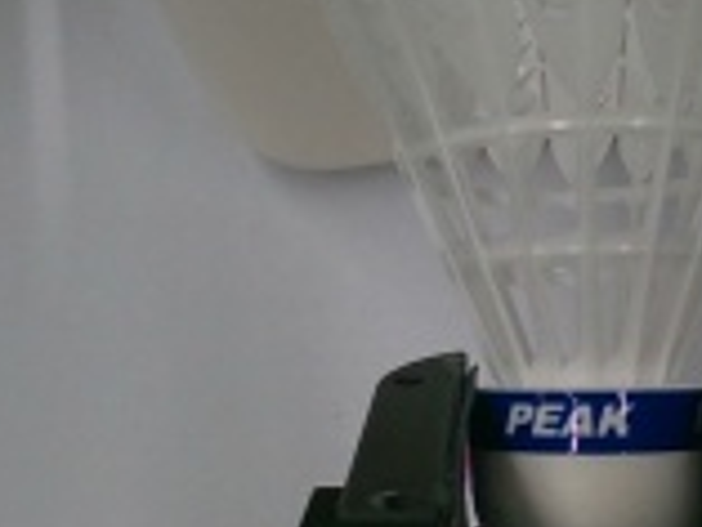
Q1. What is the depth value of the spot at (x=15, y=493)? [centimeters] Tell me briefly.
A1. About 24.5 cm.

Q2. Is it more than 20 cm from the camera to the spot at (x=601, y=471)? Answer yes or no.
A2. No

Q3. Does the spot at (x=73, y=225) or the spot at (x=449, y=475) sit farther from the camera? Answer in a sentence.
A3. That's the spot at (x=73, y=225).

